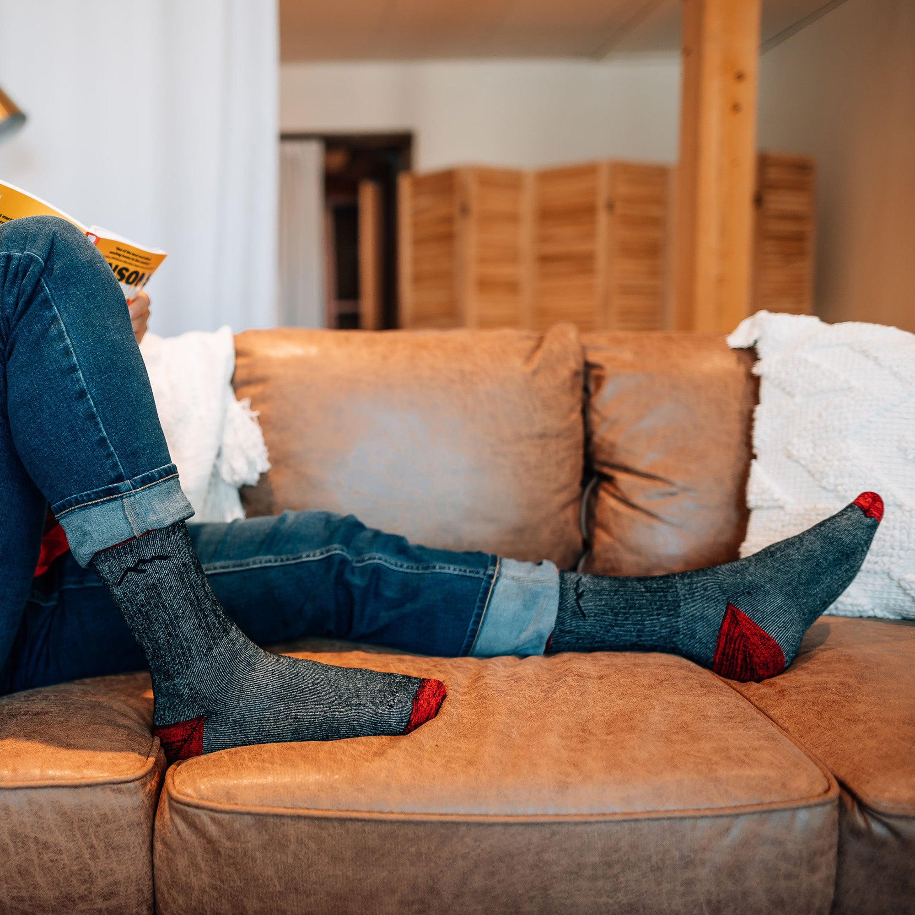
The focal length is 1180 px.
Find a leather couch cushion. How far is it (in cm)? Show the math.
Pixel: (422, 432)
Edge pixels: (239, 396), (579, 465)
Size in the image = √((579 - 239)² + (465 - 396)²) = 347 px
Physical size ≈ 40.6 cm
Depth = focal length × physical size / size in the image = 1180 × 40.6 / 347 = 138.1 cm
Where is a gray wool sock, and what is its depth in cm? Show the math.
Pixel: (235, 667)
Edge pixels: (92, 562), (402, 733)
Size in the image = √((402 - 92)² + (733 - 562)²) = 354 px
Physical size ≈ 31.0 cm
Depth = focal length × physical size / size in the image = 1180 × 31.0 / 354 = 103.3 cm
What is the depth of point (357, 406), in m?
1.375
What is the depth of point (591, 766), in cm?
98.2
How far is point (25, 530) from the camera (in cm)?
103.7
